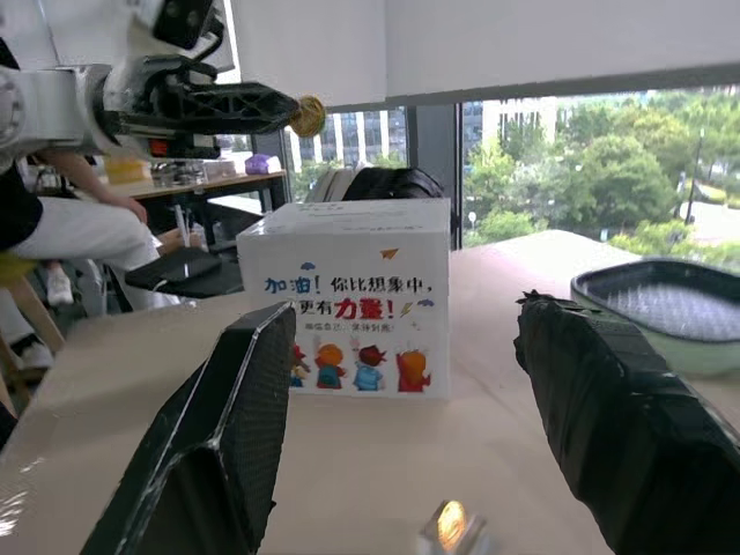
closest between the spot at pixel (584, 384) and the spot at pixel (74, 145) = The spot at pixel (584, 384)
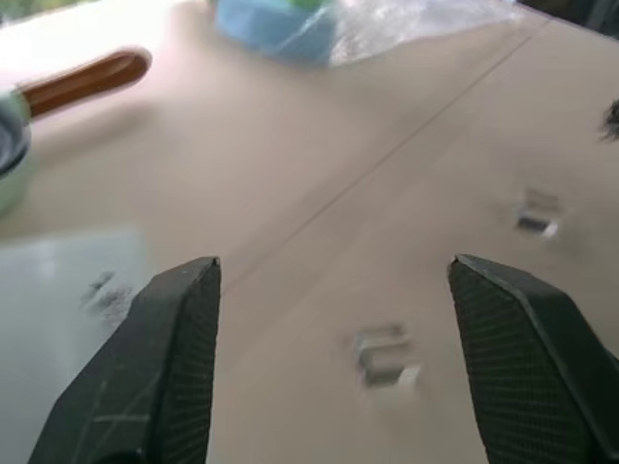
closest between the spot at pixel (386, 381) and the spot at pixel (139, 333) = The spot at pixel (139, 333)
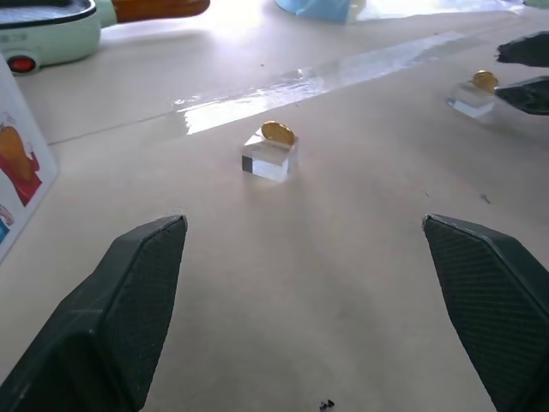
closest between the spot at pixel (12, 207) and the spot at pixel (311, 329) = The spot at pixel (311, 329)
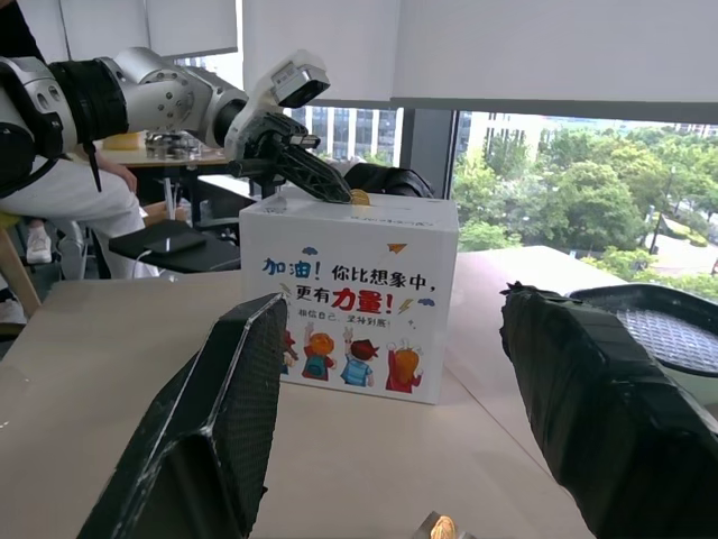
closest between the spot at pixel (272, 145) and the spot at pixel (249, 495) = The spot at pixel (249, 495)
